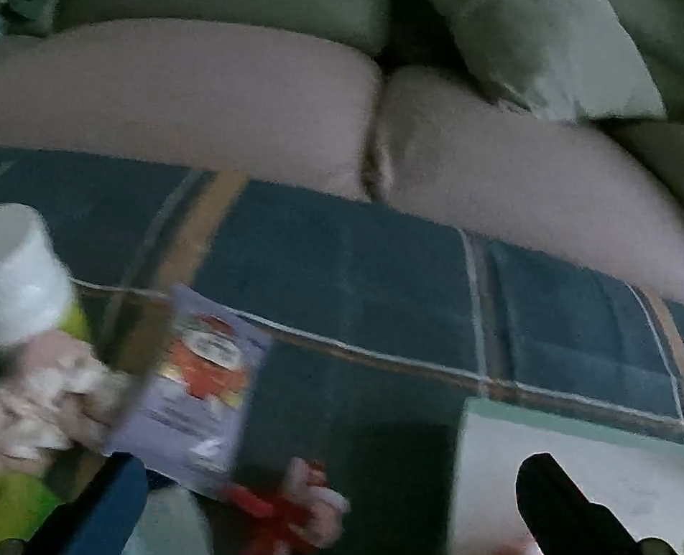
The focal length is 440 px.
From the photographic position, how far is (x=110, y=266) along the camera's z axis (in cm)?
24.5

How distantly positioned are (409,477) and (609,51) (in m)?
0.717

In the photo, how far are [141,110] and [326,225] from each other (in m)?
0.268

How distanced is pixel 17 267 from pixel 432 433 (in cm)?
20.4

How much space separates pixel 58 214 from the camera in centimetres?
27.0

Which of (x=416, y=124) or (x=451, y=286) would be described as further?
(x=416, y=124)

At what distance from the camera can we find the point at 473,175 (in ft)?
1.387

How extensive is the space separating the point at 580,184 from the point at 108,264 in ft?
1.591

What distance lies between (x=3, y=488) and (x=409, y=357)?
0.709 ft

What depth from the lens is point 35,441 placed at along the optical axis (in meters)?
0.140

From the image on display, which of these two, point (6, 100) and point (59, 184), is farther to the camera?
point (6, 100)

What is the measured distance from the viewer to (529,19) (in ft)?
1.776

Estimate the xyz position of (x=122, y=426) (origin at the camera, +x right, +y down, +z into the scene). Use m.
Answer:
(-0.088, 0.058, 0.154)

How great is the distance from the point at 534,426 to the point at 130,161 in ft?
1.146

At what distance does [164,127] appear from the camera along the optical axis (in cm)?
39.2

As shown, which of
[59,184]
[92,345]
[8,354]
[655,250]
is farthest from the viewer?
[655,250]

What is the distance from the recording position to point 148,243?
0.262 meters

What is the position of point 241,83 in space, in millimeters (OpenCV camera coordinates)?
(-118, -237, 487)

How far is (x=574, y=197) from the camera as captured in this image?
436mm

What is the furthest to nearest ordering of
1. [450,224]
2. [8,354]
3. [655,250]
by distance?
1. [655,250]
2. [450,224]
3. [8,354]

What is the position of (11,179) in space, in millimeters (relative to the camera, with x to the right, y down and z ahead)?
(-276, -94, 292)

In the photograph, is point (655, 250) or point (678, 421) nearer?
point (678, 421)

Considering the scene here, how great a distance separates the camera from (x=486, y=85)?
591mm
